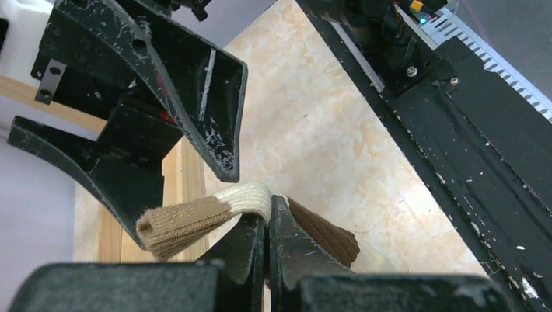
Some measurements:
From the camera, how far is point x=95, y=13? Use cm.
15.7
i need the depth for point x=2, y=140
Use cm.
77.1
How far back from the lens is point x=288, y=241? Use cm.
9.4
